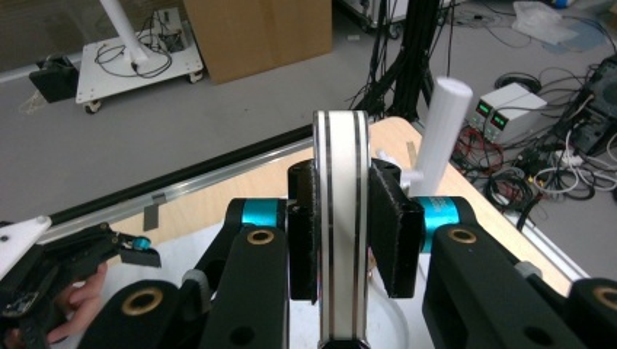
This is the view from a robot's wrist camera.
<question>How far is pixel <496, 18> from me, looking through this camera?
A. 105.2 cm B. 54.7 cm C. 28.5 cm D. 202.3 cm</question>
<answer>D</answer>
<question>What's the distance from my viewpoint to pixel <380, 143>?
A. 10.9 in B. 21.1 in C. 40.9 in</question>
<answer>B</answer>
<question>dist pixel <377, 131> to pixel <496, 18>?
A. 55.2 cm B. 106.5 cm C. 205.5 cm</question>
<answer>C</answer>
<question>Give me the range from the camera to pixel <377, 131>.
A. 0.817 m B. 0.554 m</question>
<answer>B</answer>
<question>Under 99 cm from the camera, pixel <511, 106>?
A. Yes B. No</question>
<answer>B</answer>
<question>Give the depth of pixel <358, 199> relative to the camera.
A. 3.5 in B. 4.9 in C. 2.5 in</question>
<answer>A</answer>
